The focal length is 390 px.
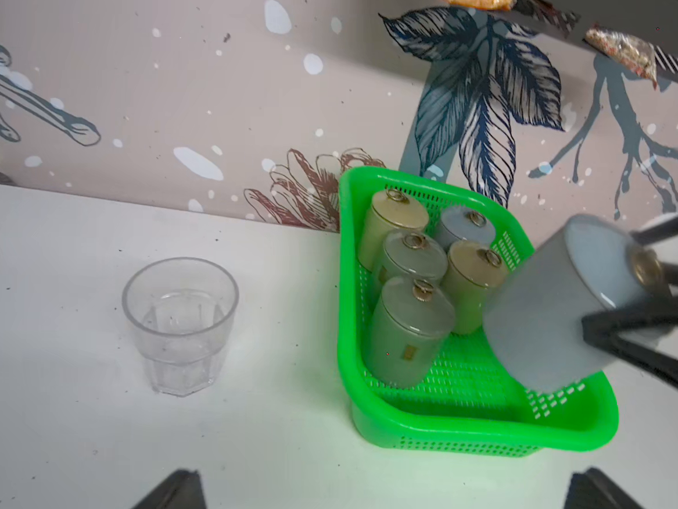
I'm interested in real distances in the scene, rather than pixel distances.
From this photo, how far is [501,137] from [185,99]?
0.447m

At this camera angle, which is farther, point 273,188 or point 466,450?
point 273,188

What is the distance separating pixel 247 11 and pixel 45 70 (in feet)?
0.765

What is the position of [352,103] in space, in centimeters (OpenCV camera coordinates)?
(2.2, -19.1, 53.8)

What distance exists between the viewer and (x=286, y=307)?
1.521ft

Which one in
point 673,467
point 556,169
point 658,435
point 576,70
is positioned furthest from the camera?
point 556,169

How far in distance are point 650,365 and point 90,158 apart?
615mm

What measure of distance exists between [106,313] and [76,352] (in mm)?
45

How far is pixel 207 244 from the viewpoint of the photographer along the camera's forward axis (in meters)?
0.513

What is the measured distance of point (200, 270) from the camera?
362 mm

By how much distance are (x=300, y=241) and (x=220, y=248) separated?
4.16 inches

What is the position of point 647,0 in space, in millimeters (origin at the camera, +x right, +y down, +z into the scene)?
(266, -205, 310)

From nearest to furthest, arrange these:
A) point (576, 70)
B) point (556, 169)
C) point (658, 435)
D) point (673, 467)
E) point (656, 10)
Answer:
point (656, 10) < point (673, 467) < point (658, 435) < point (576, 70) < point (556, 169)

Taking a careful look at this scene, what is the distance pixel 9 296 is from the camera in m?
0.403

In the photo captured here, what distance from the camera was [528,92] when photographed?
548mm

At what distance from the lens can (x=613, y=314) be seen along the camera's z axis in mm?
181

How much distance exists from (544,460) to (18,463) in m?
0.450

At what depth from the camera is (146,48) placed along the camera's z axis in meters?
0.481

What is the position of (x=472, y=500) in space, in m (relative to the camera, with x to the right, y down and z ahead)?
(0.122, 0.209, 0.339)

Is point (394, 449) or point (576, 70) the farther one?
point (576, 70)

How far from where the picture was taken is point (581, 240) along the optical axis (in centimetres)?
20.3

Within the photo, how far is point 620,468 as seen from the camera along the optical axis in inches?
15.45

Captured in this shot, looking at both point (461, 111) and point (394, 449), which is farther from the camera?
point (461, 111)
